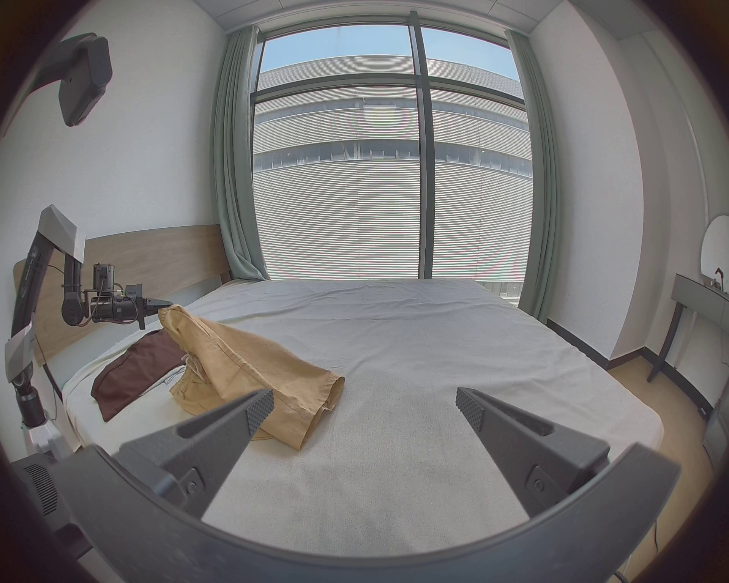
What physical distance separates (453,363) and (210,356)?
0.617m

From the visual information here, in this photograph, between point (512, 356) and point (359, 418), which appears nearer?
point (359, 418)

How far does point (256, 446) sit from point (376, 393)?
27.9 centimetres

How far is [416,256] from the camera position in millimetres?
1549

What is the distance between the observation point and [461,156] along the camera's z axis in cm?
119.0

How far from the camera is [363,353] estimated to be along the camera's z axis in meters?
0.576

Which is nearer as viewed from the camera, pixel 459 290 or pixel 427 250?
pixel 459 290

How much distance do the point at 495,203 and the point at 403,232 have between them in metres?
0.774

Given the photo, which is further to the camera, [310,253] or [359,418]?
[310,253]

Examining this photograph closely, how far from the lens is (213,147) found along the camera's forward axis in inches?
43.44

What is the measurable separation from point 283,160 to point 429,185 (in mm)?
1120

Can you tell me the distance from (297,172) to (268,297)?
977 millimetres

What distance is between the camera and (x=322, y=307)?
93.2cm

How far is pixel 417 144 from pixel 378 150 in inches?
12.24

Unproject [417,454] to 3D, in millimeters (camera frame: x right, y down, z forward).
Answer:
(93, 282, 273)

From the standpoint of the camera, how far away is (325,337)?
671 millimetres

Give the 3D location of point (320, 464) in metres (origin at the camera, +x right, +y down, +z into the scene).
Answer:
(-0.074, 0.295, 0.264)

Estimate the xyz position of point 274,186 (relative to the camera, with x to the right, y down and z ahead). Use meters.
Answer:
(-0.698, -0.818, 1.342)

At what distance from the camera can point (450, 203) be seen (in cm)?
130.0

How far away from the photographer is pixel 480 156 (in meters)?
1.175

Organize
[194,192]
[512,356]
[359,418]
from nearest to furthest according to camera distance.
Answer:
1. [359,418]
2. [512,356]
3. [194,192]

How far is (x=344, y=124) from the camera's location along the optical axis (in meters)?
1.225

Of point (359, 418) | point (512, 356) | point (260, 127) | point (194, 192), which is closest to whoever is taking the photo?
point (359, 418)
